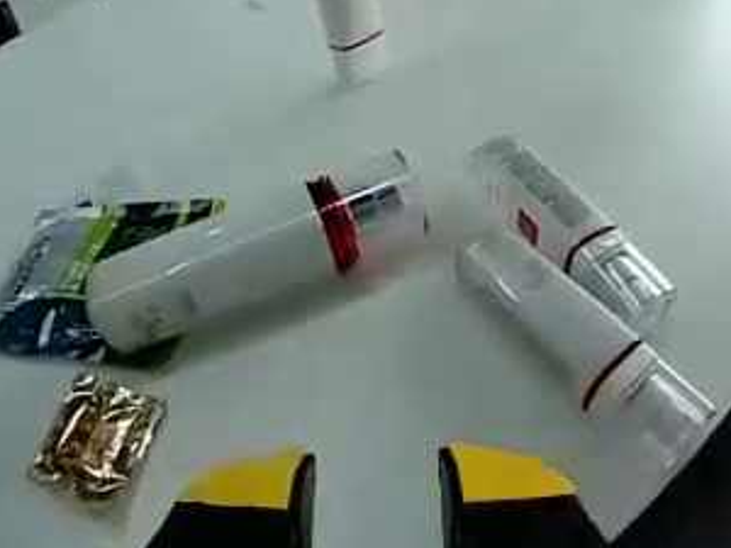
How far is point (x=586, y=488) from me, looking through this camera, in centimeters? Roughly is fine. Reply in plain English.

Point (x=586, y=488) is at a depth of 16 cm.

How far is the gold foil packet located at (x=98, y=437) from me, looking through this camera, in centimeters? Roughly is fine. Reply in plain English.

The gold foil packet located at (x=98, y=437) is at a depth of 21 cm.

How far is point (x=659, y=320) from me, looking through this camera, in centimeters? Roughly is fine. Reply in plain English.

Point (x=659, y=320) is at a depth of 20 cm.

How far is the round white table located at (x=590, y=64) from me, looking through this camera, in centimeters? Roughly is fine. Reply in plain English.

The round white table located at (x=590, y=64) is at a depth of 34 cm.

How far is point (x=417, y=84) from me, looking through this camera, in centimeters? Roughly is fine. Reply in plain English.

Point (x=417, y=84) is at a depth of 35 cm.

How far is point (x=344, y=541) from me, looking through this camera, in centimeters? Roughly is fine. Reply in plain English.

Point (x=344, y=541) is at a depth of 17 cm.

